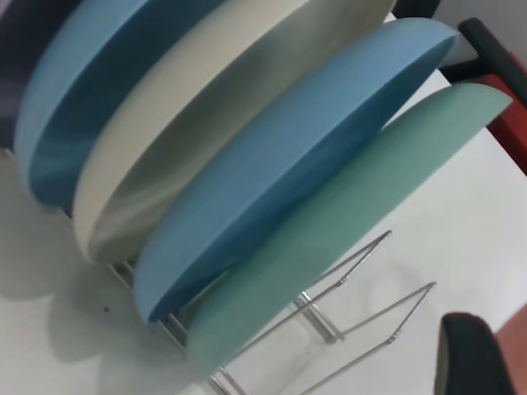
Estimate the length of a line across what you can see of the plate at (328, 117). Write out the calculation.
True size ≈ 17.7 cm
Opposite edges: (136, 293), (432, 21)
Size in pixels = √((432 − 136)² + (293 − 21)²) = 402 px
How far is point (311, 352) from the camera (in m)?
0.457
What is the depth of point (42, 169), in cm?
33.7
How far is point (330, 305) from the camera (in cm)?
49.2
